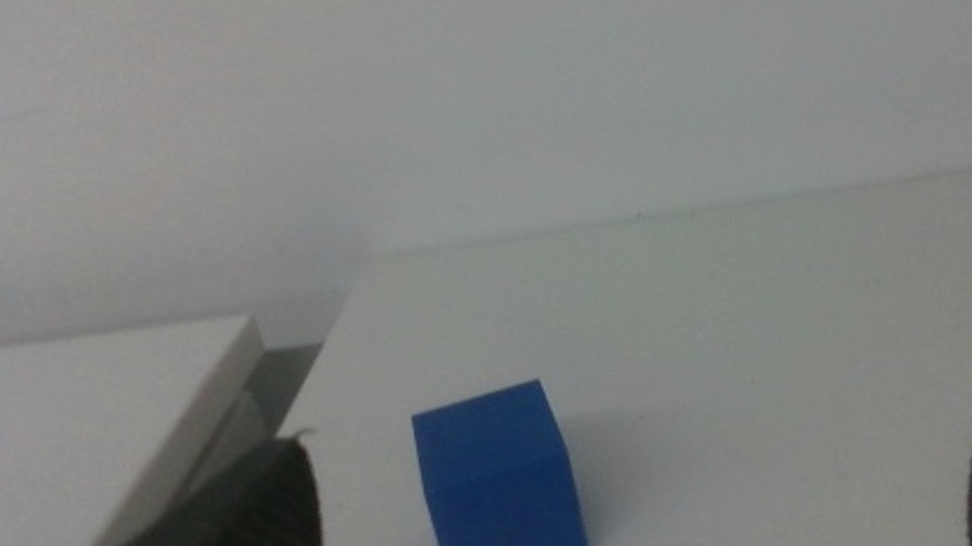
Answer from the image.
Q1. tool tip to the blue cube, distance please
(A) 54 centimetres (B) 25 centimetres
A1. (B)

